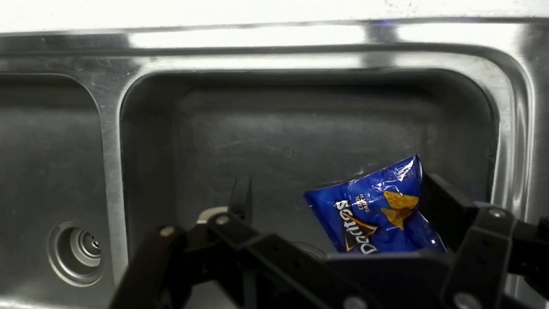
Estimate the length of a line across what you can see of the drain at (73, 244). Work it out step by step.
True size: about 11.4 cm
Edge pixels: (71, 221), (77, 285)
Size in the image = sqrt((77 - 71)^2 + (285 - 221)^2) = 64 px
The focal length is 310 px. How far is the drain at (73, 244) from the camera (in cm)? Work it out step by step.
Distance from the camera = focal length * true size / size in the image = 310 * 11.4 / 64 = 55.2 cm
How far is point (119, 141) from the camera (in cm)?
33.3
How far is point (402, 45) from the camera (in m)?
0.26
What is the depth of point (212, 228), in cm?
10.9
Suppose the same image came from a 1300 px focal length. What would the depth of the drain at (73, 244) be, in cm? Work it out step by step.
Distance from the camera = focal length * true size / size in the image = 1300 * 11.4 / 64 = 231.6 cm
